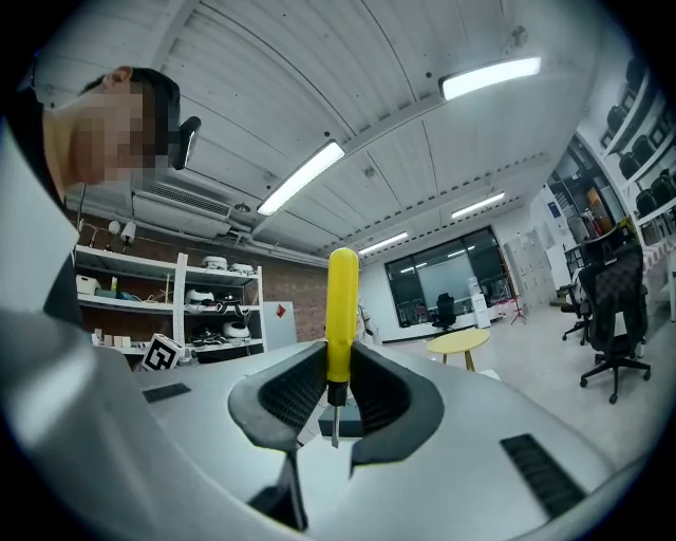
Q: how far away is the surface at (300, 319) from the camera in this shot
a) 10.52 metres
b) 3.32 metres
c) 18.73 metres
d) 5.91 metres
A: b
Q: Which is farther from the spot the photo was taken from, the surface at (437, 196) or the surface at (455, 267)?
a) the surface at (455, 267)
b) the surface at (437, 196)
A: a
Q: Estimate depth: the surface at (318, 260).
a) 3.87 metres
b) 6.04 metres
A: a
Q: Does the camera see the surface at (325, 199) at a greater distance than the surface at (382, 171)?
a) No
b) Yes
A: b
